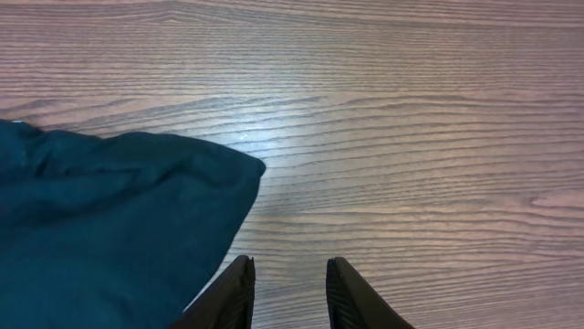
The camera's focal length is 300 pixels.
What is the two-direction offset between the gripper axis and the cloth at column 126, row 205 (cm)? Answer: left: 15.6 centimeters, down: 8.1 centimeters
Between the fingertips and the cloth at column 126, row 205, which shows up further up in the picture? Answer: the cloth at column 126, row 205
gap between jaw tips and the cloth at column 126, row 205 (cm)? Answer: approximately 24.1 centimeters
